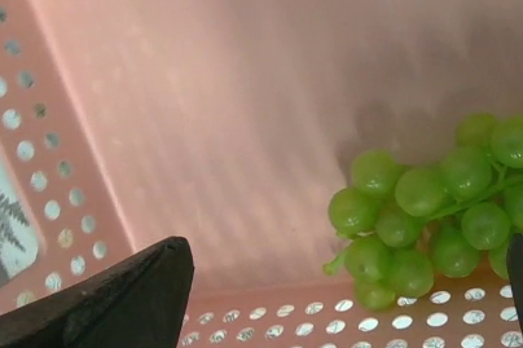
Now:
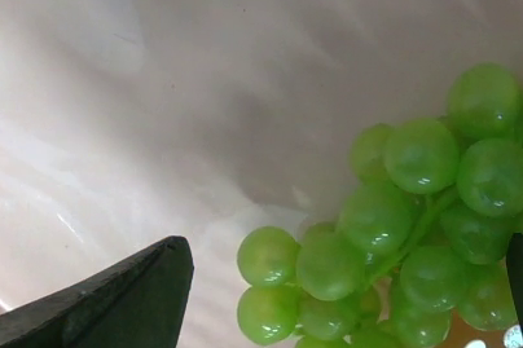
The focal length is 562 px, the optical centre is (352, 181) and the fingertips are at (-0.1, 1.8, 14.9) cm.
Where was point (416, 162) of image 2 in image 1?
[516, 141]
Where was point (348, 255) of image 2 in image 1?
[440, 187]
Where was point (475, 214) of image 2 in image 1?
out of view
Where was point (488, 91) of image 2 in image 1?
out of view
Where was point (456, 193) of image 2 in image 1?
out of view
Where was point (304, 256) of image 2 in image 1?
[410, 175]
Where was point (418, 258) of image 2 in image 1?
[480, 209]
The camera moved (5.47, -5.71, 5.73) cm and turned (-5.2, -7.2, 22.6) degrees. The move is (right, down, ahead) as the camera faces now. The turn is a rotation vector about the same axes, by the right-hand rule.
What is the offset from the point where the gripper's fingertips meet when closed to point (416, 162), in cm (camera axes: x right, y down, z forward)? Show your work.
Same point in image 1: (516, 141)
Lens distortion: small
With the camera's turn undone = (516, 141) rotated by (5.2, 7.2, -22.6) degrees = (557, 9)
Parallax in y = 9 - 162 = -153 px
Pixels from centre = 9 - 181 = -172 px
Depth = (focal length · move down - pixels from centre · move ahead) / parallax = (562 · (-5.71) - (-172) · 5.73) / (-153) = (-3209.02 - (-985.56)) / (-153) = -2223.46 / (-153) = 14.5 cm
Right of the camera = (x - centre x) · depth / focal length = (416 - 352) · 14.5 / 562 = 1.7 cm
Down from the camera = (y - centre y) · depth / focal length = (162 - 181) · 14.5 / 562 = -0.5 cm
Offset = (right, down, depth) - fingertips = (1.7, -0.5, 14.5) - (-0.1, 1.8, 14.9) = (1.8, -2.3, -0.4) cm
Between the fingers? maybe
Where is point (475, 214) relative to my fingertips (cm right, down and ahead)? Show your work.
Same point in image 1: out of view, so can't triangulate
Estimated depth ≈ 13.8 cm
Right of the camera = (x - centre x) · depth / focal length = (475 - 352) · 13.8 / 562 = 3.0 cm
Down from the camera = (y - centre y) · depth / focal length = (214 - 181) · 13.8 / 562 = 0.8 cm
Offset = (right, down, depth) - fingertips = (3.0, 0.8, 13.8) - (-0.1, 1.8, 14.9) = (3.1, -1.0, -1.1) cm
Between the fingers? maybe
